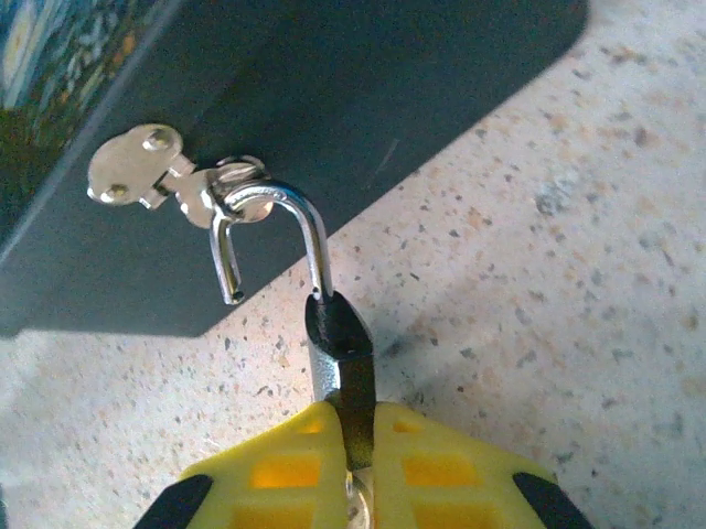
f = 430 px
Which way does the small metal hasp located at (143, 165) slide in the picture if it's pulled toward the shackle located at (316, 237), left or right? right
In this photo, which edge of the shackle located at (316, 237) faces toward the small metal hasp located at (143, 165): right or left? left
